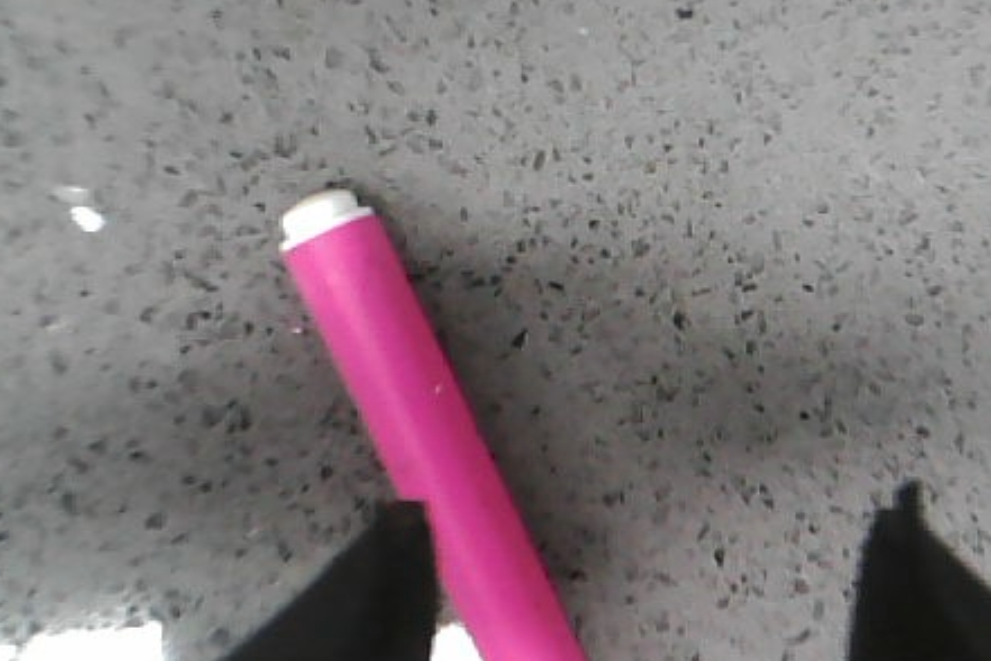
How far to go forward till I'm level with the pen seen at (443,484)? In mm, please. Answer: The pen seen at (443,484): 57 mm.
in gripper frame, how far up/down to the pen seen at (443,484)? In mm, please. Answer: It's 22 mm down.
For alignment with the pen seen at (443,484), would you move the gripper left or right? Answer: Pretty sure it's left.
